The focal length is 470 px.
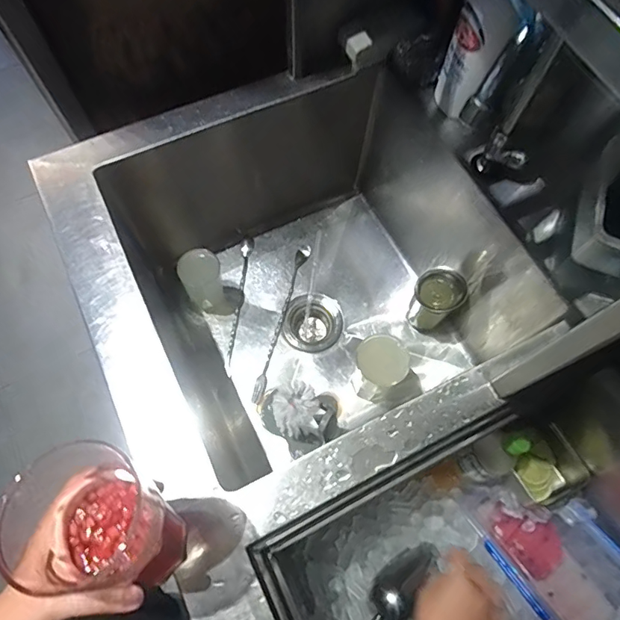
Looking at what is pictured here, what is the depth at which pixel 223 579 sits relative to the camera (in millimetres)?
447

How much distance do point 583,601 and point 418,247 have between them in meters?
0.66

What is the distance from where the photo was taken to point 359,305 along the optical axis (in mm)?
892

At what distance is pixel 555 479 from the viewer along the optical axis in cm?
74.7

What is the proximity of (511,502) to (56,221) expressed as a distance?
0.78 m

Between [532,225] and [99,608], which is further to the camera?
[532,225]

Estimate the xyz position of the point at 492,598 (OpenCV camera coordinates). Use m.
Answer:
(0.191, 0.302, 0.494)

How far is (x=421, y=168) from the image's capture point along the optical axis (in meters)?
0.93

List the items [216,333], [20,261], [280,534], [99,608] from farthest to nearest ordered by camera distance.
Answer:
[20,261], [216,333], [280,534], [99,608]

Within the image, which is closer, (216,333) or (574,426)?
(574,426)

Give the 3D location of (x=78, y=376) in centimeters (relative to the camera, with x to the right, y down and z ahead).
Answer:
(-65.0, 18.8, 132.9)

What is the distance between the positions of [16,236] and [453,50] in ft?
5.17

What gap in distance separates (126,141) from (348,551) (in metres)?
0.70

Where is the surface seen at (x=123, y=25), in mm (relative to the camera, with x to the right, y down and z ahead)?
(-255, -389, 647)

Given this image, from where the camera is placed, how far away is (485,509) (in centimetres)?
80.5

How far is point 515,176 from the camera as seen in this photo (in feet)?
2.04

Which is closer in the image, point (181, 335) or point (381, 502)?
point (381, 502)

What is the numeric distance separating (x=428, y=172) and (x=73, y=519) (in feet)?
2.72

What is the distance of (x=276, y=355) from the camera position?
2.768 ft

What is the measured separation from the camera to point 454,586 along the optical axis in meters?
0.49

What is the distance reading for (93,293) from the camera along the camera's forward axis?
55.0 centimetres

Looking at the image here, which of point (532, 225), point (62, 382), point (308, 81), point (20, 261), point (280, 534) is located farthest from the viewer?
point (20, 261)

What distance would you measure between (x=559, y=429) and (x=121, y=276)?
26.94 inches
